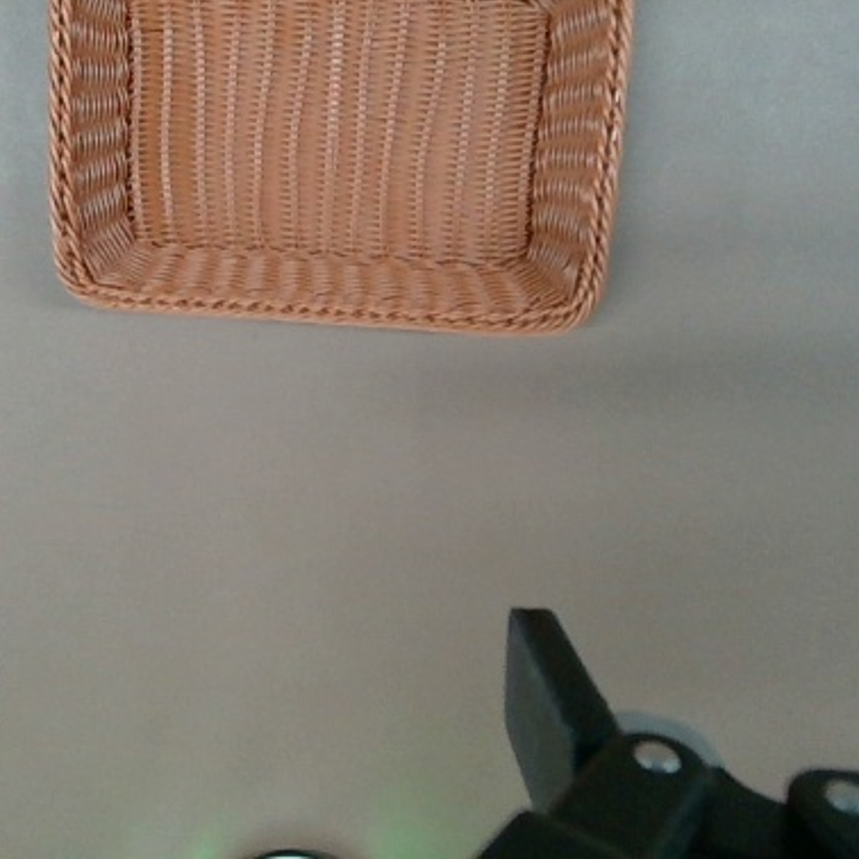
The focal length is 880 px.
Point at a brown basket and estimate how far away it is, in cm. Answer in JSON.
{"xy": [330, 114], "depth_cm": 58.7}
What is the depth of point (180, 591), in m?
0.659
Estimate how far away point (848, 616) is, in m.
0.648
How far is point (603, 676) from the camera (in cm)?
66.2
